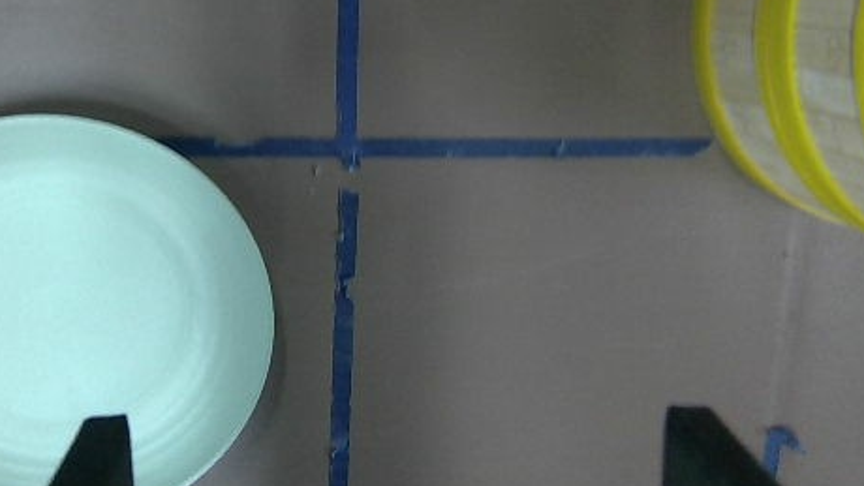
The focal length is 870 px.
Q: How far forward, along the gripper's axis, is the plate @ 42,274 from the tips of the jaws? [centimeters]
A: 24.6 centimeters
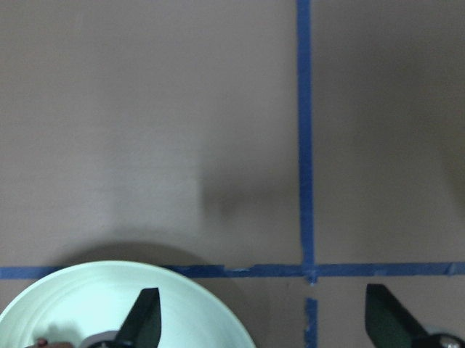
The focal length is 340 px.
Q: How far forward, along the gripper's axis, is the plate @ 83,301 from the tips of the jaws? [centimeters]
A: 8.1 centimeters
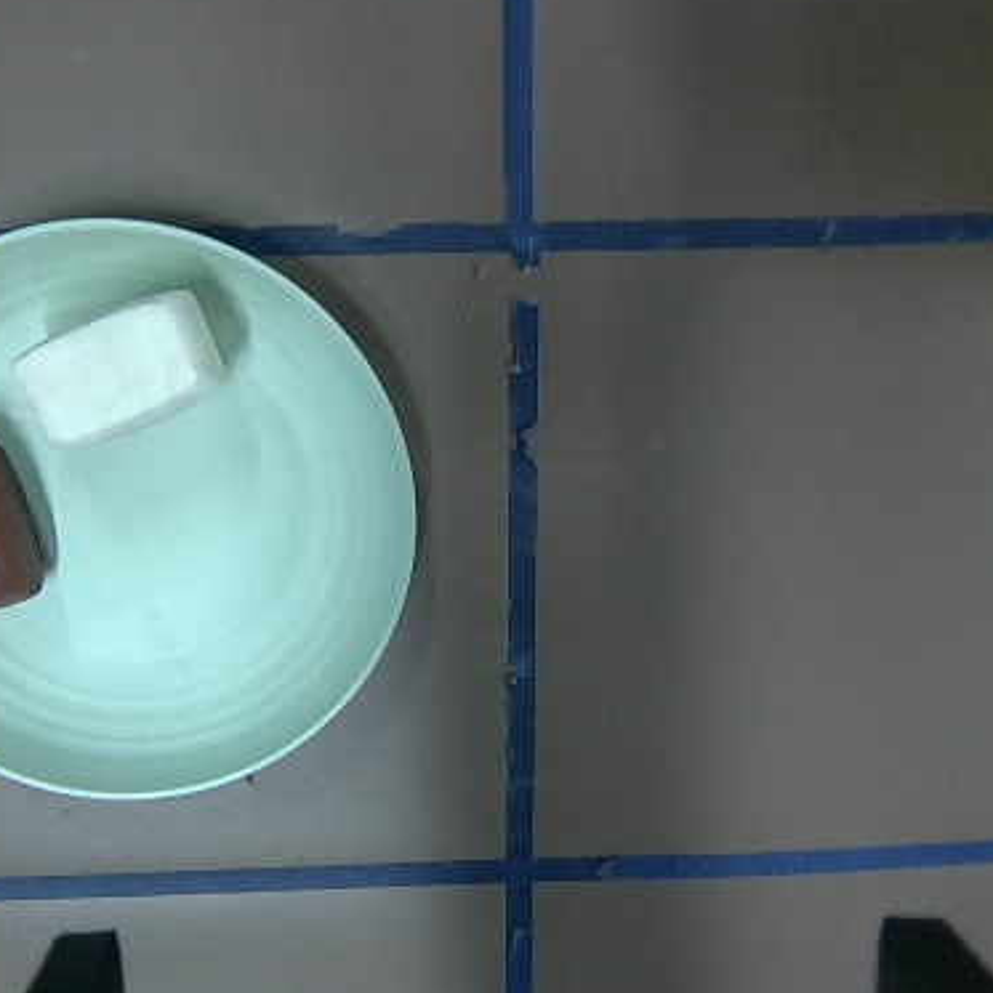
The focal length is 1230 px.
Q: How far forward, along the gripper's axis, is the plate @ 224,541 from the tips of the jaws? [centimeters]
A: 28.5 centimeters
